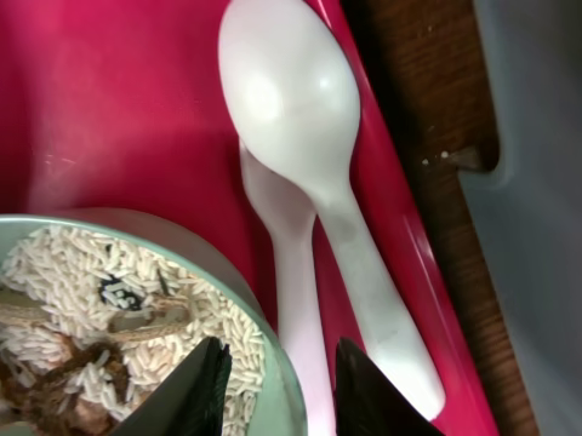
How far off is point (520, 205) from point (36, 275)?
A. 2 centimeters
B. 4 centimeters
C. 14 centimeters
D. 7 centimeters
C
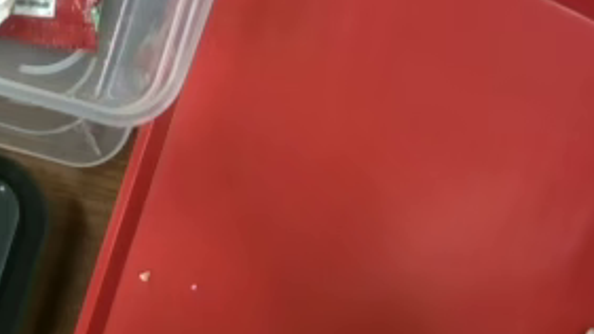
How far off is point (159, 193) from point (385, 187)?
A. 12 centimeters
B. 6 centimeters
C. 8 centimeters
A
